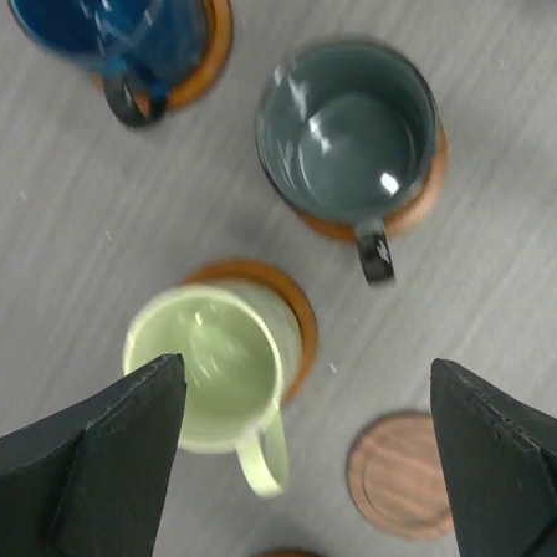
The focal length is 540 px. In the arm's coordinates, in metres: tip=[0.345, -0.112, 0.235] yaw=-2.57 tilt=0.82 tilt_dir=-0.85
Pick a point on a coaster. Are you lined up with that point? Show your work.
Coaster: pixel (397, 485)
Spot straight below the gripper: (362, 306)
Gap right in the picture ≈ 0.024 m
Gap up in the picture ≈ -0.123 m
Picture right, in the arm's axes = (cos(yaw), sin(yaw)) = (cos(-2.57), sin(-2.57)) = (-0.841, -0.541)
Picture up, in the arm's axes = (-sin(yaw), cos(yaw)) = (0.541, -0.841)
Move = gap right · picture right + gap up · picture up = 0.024 · (-0.841, -0.541) + (-0.123) · (0.541, -0.841) = (-0.087, 0.090) m
New position = tip + move = (0.345, -0.112) + (-0.087, 0.090) = (0.258, -0.022) m
Distance to move = √((-0.087)² + 0.090²) = 0.125 m
Lined up (within 0.02 m)? 0.125 ≥ 0.02, so no
